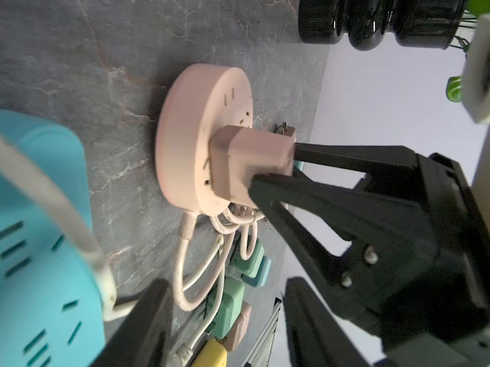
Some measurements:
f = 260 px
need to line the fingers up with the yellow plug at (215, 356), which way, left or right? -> left
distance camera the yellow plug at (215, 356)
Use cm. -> approximately 28.3 cm
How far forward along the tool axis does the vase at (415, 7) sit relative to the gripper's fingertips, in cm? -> approximately 27.3 cm
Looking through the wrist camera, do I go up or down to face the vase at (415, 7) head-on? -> up
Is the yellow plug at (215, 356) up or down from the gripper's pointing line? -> down
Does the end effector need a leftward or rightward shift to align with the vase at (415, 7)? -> right
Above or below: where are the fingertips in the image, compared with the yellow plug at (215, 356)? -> above
